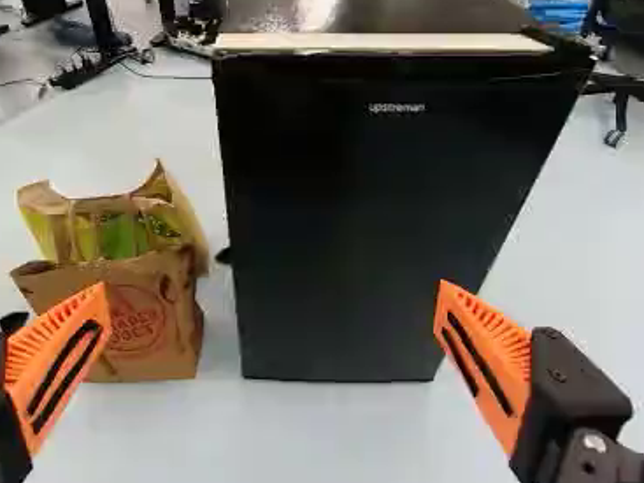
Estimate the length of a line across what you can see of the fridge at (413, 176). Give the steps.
Actual size ≈ 44.4 cm
Opposite edges: (223, 176), (537, 176)
Apparent size = 537 - 223 = 314 px
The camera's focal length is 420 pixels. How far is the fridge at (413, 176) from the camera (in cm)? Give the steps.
Distance = focal length · actual size / apparent size = 420 · 44.4 / 314 = 59.4 cm
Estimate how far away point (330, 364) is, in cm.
93.2
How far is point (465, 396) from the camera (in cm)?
95.2
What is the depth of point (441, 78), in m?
0.50
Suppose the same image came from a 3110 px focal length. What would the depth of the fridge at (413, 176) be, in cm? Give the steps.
Distance = focal length · actual size / apparent size = 3110 · 44.4 / 314 = 439.8 cm
